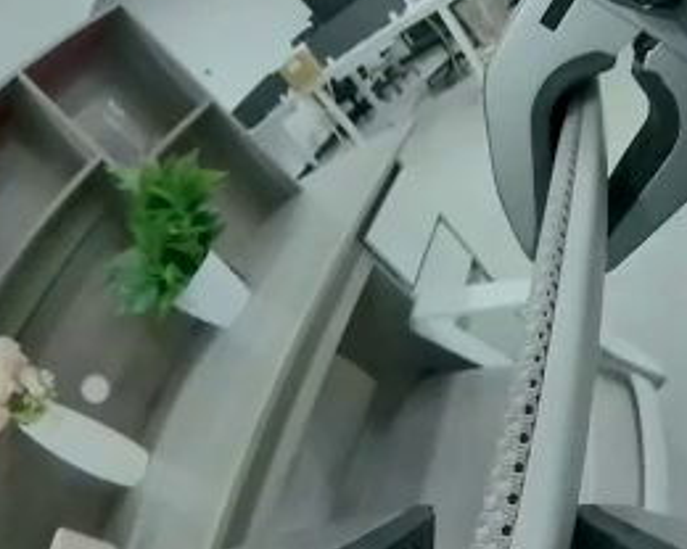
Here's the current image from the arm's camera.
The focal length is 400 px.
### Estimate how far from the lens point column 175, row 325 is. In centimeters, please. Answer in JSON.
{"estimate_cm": 85.0}

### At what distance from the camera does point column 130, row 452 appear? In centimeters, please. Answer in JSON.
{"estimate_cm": 62.0}

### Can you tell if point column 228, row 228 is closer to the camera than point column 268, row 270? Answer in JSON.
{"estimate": false}

